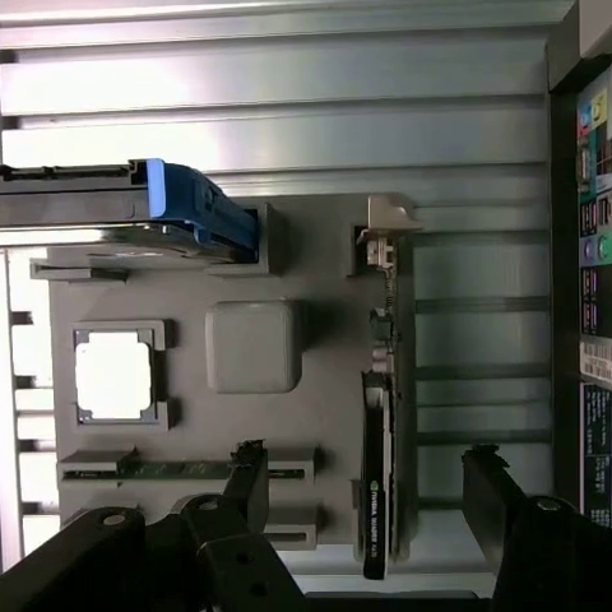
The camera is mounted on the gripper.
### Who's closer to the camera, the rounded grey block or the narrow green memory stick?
rounded grey block

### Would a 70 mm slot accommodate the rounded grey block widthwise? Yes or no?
Yes.

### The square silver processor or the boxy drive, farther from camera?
square silver processor

